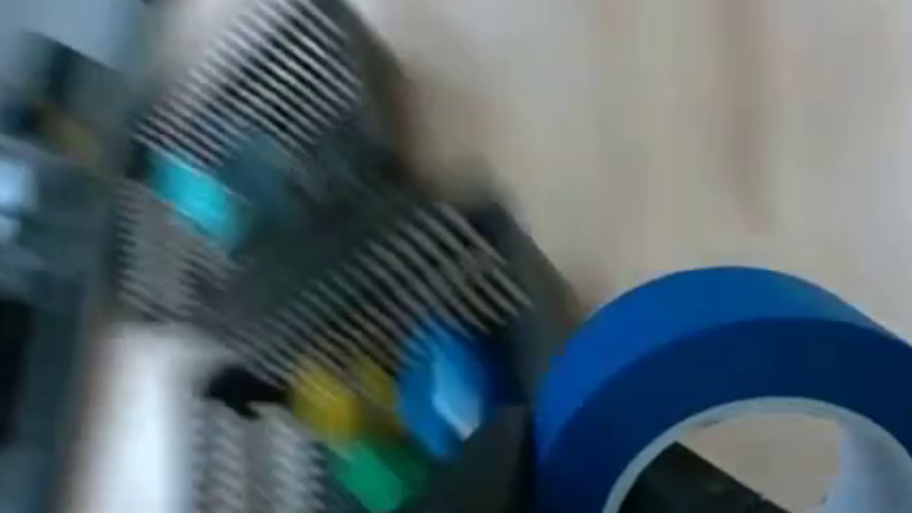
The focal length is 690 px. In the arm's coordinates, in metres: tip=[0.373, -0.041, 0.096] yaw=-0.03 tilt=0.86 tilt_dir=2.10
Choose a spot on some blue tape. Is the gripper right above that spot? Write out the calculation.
Blue tape: pixel (764, 460)
Going straight down, the gripper lands at: (731, 496)
Error right in the image ≈ 0.010 m
Error up in the image ≈ 0.008 m
Image right, in the arm's axes = (cos(yaw), sin(yaw)) = (cos(-0.03), sin(-0.03)) = (1.000, -0.030)
Image up, in the arm's axes = (-sin(yaw), cos(yaw)) = (0.030, 1.000)
Move = error right × image right + error up × image up = 0.010 × (1.000, -0.030) + 0.008 × (0.030, 1.000) = (0.010, 0.008) m
Goal = tip + move = (0.373, -0.041) + (0.010, 0.008) = (0.383, -0.033) m
Distance to move = √(0.010² + 0.008²) = 0.013 m
Lined up (within 0.02 m)? 0.013 < 0.02, so yes
